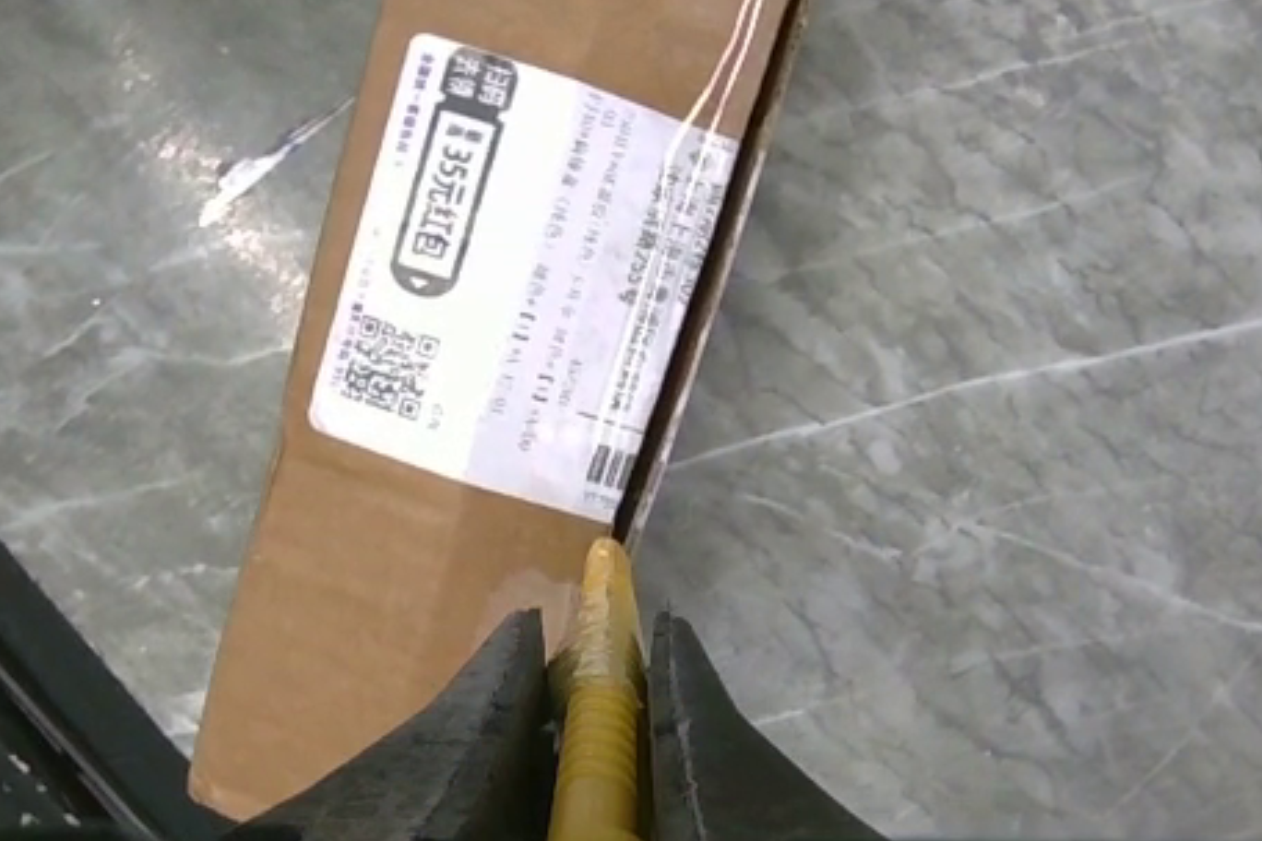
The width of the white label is 2.4 inches.
